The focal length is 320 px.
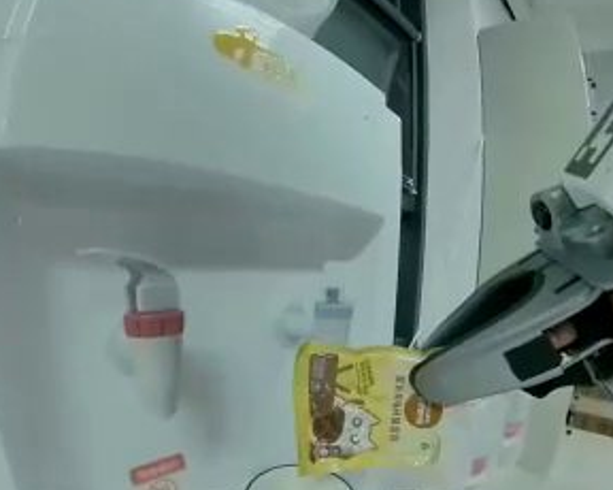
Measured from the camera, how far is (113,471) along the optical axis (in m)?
0.142

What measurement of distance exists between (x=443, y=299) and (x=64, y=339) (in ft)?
4.651

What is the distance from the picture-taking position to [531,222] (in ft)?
3.718

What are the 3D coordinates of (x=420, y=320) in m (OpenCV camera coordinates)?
(0.532, 0.336, 1.412)

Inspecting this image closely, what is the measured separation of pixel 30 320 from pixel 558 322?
246mm

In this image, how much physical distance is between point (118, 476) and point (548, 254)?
0.283 m

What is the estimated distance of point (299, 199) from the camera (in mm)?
217

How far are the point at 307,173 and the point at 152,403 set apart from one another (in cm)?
16.1

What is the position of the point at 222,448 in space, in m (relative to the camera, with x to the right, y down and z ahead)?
(-0.062, 0.138, 0.190)

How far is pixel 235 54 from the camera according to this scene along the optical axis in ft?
0.584

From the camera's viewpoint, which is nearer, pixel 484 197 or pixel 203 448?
pixel 203 448

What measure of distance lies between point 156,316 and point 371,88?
0.238 m

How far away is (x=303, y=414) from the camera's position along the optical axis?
167 mm

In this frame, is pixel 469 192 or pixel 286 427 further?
pixel 469 192

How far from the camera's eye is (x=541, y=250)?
170 mm

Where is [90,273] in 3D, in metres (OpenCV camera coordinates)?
(-0.112, 0.009, 0.153)

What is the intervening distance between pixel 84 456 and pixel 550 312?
0.250 metres

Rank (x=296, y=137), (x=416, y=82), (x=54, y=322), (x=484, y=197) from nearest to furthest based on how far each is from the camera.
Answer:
(x=54, y=322) → (x=296, y=137) → (x=484, y=197) → (x=416, y=82)

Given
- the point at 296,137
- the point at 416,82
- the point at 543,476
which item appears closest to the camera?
the point at 296,137

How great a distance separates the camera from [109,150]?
135 mm

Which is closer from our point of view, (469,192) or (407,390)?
(407,390)

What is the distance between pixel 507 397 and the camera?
818 millimetres

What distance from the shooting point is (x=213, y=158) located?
0.559ft
